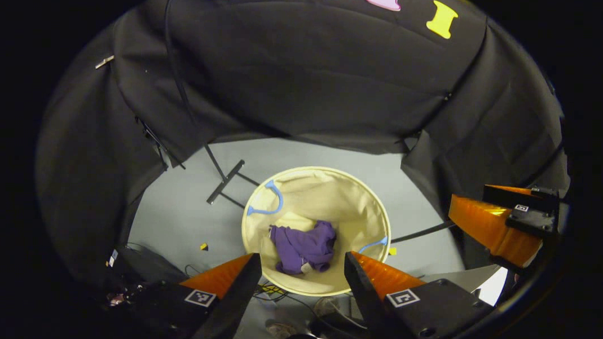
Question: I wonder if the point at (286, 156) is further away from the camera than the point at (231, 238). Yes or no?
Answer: Yes.

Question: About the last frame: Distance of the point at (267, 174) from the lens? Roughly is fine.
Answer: 94 centimeters.

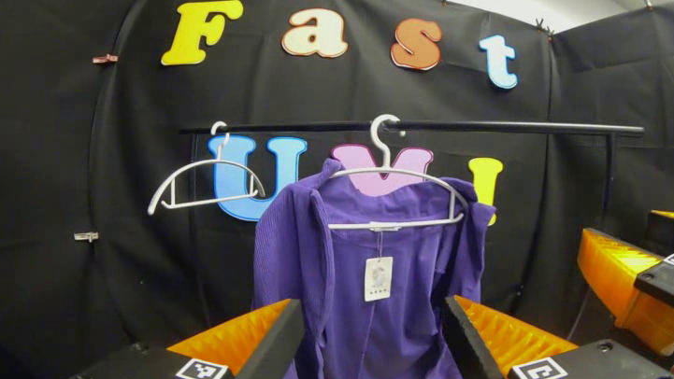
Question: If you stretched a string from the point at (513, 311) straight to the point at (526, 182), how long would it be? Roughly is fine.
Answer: 70 centimeters.

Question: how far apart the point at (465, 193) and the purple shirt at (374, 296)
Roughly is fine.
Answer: 27 centimeters.

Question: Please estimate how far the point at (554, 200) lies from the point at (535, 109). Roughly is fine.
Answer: 45 centimeters.

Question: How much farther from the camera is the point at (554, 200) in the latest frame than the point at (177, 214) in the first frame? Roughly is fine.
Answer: 21 centimeters.

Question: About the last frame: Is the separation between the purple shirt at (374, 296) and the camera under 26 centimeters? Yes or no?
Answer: No.

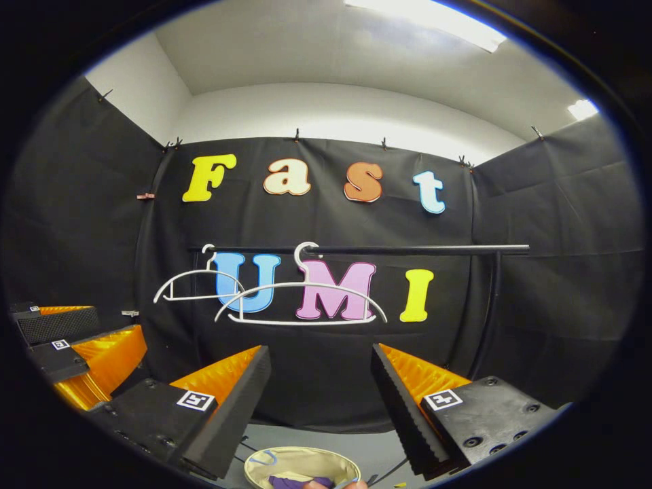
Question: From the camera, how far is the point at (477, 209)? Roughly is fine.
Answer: 105 centimeters.

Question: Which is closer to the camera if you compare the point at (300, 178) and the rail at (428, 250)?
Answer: The rail at (428, 250).

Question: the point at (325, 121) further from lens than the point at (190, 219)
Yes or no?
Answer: Yes.

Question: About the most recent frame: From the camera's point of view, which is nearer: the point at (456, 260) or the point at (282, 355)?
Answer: The point at (282, 355).

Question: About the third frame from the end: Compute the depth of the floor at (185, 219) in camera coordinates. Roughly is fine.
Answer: 76 centimeters.

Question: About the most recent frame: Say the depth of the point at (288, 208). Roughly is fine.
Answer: 98 centimeters.

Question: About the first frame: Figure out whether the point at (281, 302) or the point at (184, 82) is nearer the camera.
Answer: The point at (281, 302).

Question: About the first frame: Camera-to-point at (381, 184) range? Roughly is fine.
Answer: 99 centimeters.

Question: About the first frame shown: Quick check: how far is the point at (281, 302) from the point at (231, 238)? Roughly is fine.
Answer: 40 centimeters.

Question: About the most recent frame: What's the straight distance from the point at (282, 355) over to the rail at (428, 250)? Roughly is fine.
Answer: 85 centimeters.

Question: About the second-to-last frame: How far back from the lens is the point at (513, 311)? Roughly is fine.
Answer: 111 centimeters.

